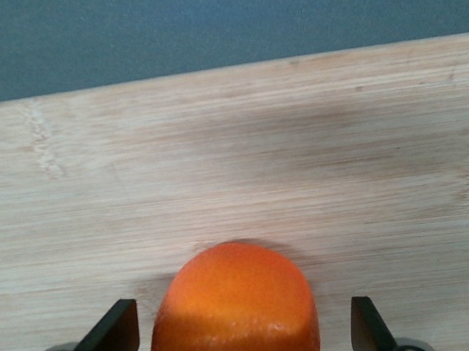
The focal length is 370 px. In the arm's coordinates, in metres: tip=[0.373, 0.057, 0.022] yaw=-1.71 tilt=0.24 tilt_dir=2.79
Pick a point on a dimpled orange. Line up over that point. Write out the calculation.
Dimpled orange: at (235, 324)
Spot straight below the gripper: (245, 321)
Offset right in the image ≈ 0.000 m
Offset up in the image ≈ 0.025 m
Image right, in the arm's axes = (cos(yaw), sin(yaw)) = (cos(-1.71), sin(-1.71)) = (-0.139, -0.990)
Image up, in the arm's axes = (-sin(yaw), cos(yaw)) = (0.990, -0.139)
Move = offset right × image right + offset up × image up = 0.000 × (-0.139, -0.990) + 0.025 × (0.990, -0.139) = (0.025, -0.003) m
Goal = tip + move = (0.373, 0.057) + (0.025, -0.003) = (0.398, 0.054) m
Length of the move = √(0.025² + (-0.003)²) = 0.025 m
Lined up before moving (within 0.02 m)? 0.025 ≥ 0.02, so no
